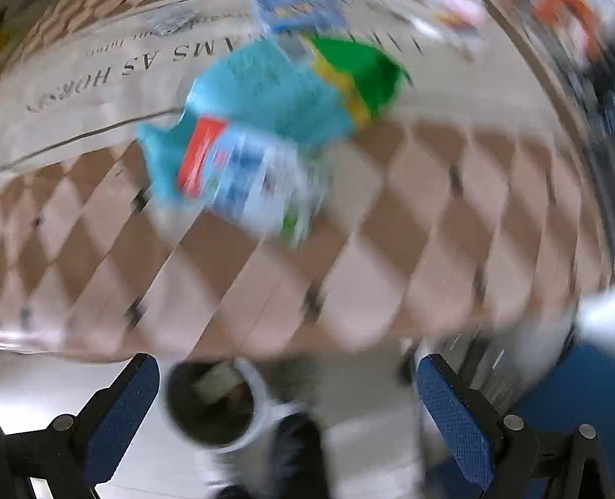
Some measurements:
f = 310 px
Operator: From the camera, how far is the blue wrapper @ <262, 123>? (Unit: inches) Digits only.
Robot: 7.5
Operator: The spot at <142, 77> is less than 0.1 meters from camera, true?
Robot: No
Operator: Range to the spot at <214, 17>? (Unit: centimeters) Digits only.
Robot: 27.3
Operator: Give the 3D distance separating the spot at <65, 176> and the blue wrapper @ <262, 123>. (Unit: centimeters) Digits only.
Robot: 19.6
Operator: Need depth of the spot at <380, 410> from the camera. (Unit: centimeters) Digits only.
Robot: 85.4
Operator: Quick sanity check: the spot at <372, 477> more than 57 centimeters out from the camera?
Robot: Yes
